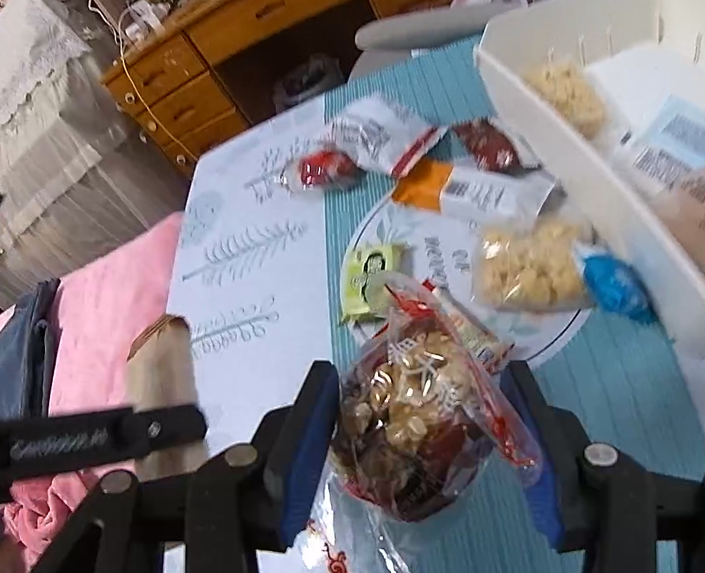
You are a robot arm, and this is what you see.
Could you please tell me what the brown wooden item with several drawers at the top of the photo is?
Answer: A wooden desk
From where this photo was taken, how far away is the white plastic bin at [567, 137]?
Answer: 23.3 centimetres
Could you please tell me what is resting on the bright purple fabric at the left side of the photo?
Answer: The fabric at the left is actually pink, and there is a dark blue garment lying on it.
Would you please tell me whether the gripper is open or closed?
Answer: The gripper is partly open, with its jaws apart on either side of a clear bag.
